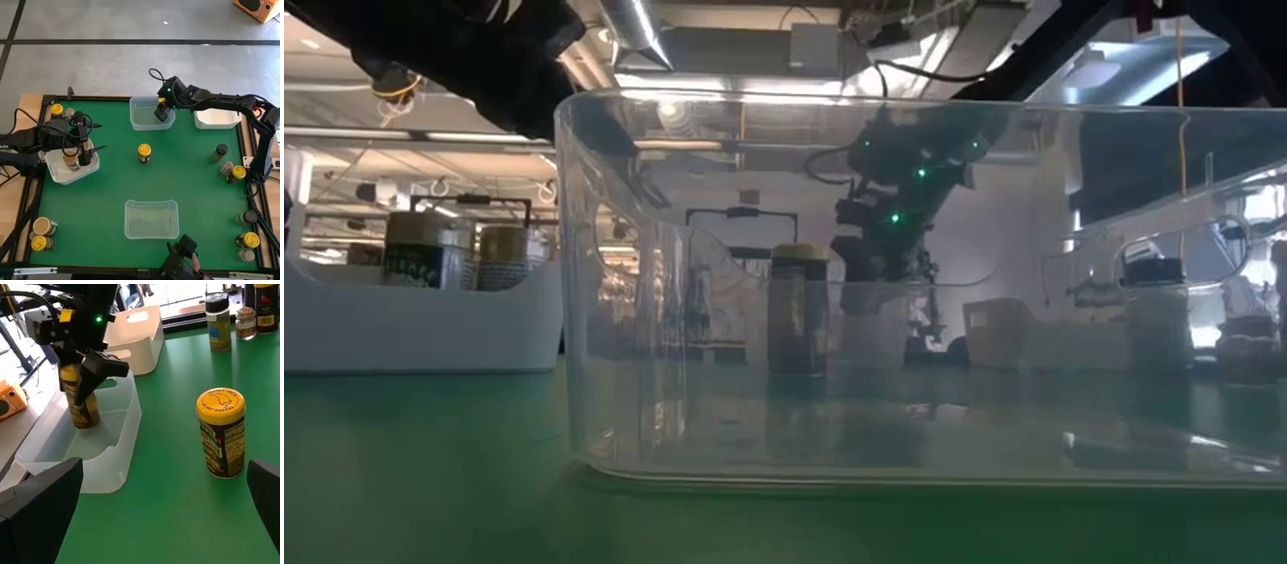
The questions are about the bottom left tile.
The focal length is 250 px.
| left or right from the fingertips to the yellow-lidded spice jar located at column 85, row 417 | left |
| the yellow-lidded spice jar located at column 85, row 417 approach-axis distance ahead of gripper (millimetres) | 320 |
